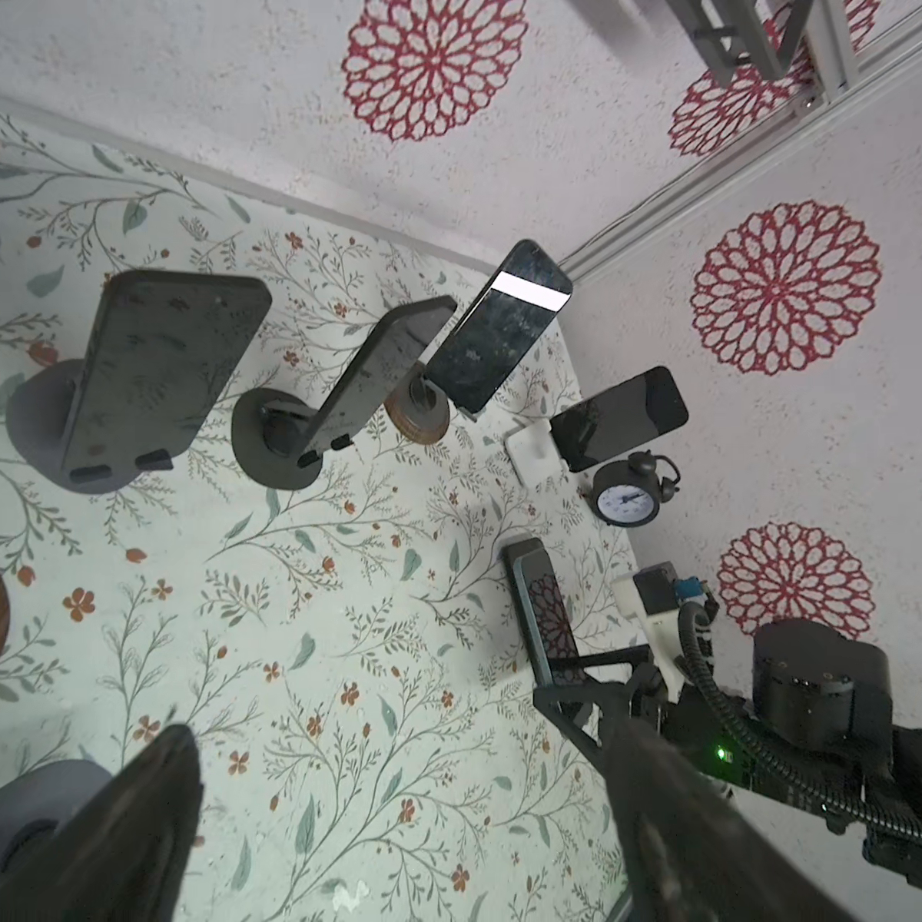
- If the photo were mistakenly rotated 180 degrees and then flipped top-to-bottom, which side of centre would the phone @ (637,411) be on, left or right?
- Left
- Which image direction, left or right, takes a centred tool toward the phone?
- Right
